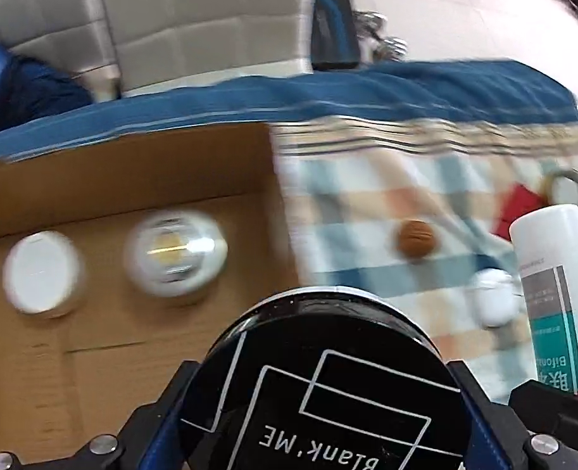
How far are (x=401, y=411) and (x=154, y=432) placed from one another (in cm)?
5.8

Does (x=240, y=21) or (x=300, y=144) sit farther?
(x=240, y=21)

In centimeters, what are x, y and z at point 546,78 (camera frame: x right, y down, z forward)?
(31.7, -20.6, 38.1)

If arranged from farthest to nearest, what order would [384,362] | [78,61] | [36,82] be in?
[78,61]
[36,82]
[384,362]

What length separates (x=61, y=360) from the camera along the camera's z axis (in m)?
0.274

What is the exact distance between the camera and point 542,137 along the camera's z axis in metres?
0.366

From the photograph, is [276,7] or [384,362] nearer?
[384,362]

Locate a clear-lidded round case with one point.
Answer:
[176, 251]

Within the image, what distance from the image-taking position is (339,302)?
9.0 centimetres

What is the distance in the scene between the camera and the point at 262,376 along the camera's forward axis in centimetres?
8.4

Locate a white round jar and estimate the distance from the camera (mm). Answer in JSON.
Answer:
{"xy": [42, 275], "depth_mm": 261}

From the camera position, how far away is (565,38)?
5.341 ft

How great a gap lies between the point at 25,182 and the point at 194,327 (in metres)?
0.187

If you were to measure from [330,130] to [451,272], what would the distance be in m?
0.175

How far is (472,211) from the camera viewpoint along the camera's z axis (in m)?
0.351

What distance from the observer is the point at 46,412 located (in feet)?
0.842

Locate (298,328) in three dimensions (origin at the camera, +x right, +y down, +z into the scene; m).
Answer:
(0.002, 0.020, 0.083)

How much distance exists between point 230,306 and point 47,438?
0.673 ft

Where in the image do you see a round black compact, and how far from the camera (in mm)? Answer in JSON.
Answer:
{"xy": [327, 417], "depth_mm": 83}

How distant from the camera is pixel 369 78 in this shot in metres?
0.378
